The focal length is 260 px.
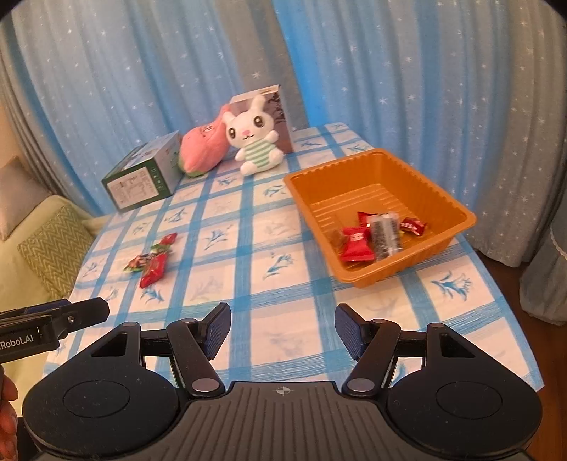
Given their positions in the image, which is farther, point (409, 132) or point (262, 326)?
point (409, 132)

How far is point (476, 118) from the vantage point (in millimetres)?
691

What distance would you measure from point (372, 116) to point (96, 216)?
5.174 ft

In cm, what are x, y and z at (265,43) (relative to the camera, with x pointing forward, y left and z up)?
(64.0, 5.2, 62.1)

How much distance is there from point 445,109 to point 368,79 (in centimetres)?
30.4

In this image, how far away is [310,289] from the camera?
36.5 cm

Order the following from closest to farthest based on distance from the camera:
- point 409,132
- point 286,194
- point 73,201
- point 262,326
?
point 262,326 < point 286,194 < point 409,132 < point 73,201

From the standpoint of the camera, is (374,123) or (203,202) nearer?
(203,202)

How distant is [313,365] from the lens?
282mm

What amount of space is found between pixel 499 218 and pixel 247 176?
1.160m

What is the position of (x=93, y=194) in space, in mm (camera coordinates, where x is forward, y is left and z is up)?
(1250, 1110, 301)

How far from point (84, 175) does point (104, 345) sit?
1579 millimetres

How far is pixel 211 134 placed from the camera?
0.685 metres

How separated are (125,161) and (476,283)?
0.921 meters

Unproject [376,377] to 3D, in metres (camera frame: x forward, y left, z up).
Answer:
(0.060, -0.024, -0.034)

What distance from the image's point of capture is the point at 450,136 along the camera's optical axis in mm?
777

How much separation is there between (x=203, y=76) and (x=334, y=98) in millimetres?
477

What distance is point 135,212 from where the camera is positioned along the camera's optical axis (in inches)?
27.13

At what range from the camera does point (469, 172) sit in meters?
0.849

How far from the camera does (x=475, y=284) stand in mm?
289

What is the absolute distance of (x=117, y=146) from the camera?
40.23 inches

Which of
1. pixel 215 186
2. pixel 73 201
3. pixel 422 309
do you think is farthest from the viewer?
pixel 73 201

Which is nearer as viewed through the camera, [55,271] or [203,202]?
[203,202]
